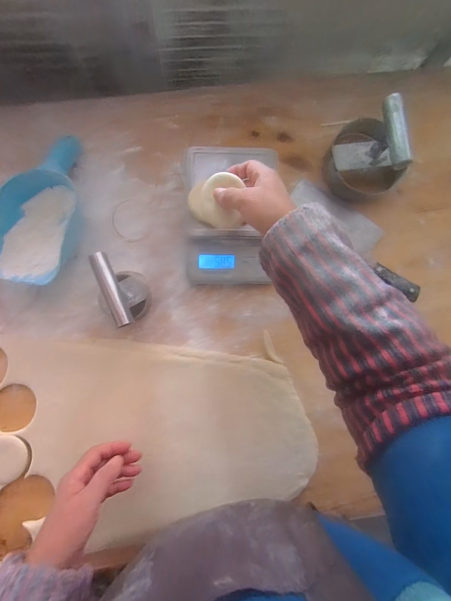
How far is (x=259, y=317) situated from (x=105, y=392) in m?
0.280

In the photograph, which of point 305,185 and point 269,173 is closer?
point 269,173

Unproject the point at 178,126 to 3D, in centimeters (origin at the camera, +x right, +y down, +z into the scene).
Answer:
(-8.7, -31.8, 49.7)

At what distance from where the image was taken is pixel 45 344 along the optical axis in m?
0.439

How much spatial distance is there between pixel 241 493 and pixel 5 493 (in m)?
0.366

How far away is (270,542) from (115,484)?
0.241 meters

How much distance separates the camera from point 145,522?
1.329 feet

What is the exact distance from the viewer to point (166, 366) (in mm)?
451

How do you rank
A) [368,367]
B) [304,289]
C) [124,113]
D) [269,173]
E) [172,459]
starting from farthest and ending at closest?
[124,113] > [172,459] > [269,173] > [304,289] > [368,367]

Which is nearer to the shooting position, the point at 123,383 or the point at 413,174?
the point at 123,383

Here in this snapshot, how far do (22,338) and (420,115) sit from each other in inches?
32.06

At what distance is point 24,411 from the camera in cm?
42.4

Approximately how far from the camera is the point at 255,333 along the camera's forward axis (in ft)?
1.548

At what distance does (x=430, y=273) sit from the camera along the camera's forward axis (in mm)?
502

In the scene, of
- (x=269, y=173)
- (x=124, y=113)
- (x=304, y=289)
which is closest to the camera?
(x=304, y=289)

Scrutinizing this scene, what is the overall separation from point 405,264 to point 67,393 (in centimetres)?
62.6

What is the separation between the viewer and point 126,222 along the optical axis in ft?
1.565

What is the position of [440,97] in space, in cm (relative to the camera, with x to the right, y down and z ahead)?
(41.0, -38.8, 52.8)

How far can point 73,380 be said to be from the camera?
16.98 inches

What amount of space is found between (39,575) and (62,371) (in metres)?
0.249

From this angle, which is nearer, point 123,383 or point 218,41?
point 123,383

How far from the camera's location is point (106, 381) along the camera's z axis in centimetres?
43.4

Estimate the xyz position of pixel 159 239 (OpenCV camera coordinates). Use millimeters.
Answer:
(-118, -107, 483)
